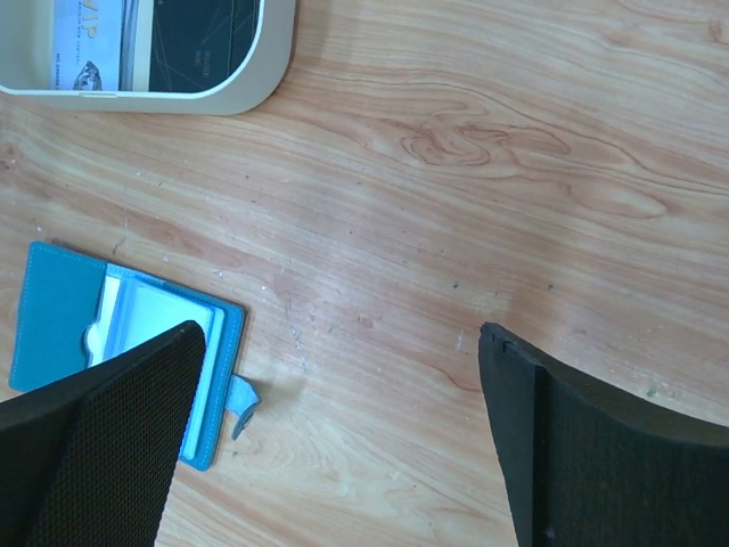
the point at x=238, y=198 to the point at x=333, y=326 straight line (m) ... 0.093
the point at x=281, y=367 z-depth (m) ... 0.284
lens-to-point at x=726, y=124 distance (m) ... 0.218
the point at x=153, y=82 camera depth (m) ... 0.287
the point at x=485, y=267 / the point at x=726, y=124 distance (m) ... 0.123
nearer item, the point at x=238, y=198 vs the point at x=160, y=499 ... point at x=160, y=499
